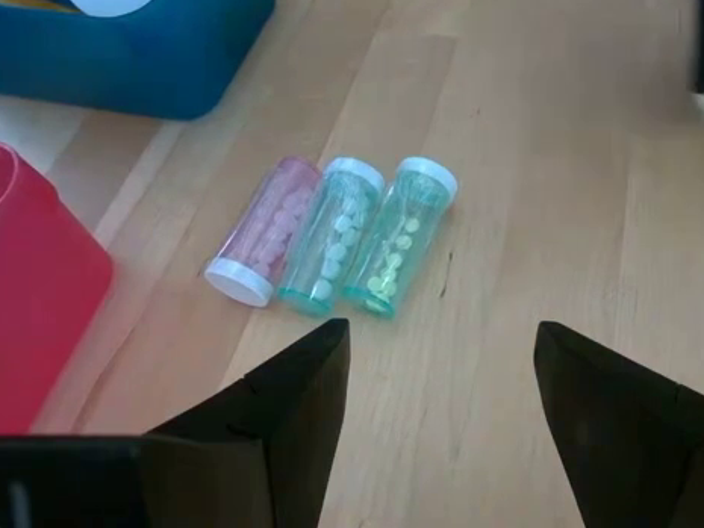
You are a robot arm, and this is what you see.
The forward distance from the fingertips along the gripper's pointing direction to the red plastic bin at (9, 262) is 6 centimeters.
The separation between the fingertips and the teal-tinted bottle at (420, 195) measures 10 centimeters.
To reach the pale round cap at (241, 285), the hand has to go left.
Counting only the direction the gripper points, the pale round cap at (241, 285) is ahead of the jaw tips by 8 centimeters.
